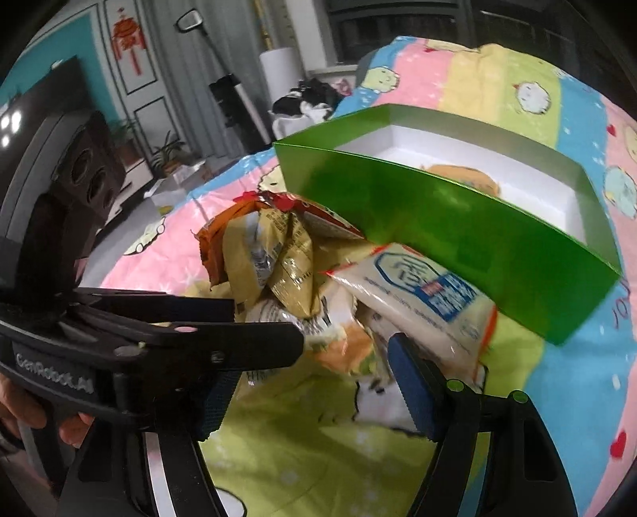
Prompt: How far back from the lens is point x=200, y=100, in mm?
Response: About 1348 mm.

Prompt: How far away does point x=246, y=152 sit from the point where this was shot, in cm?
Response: About 121.8 cm.

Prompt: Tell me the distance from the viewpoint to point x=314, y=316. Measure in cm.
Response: About 13.1 cm.

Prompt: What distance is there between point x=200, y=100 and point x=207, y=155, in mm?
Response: About 556 mm.

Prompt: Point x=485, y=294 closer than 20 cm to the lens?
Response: Yes.

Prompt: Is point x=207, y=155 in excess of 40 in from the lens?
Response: Yes.

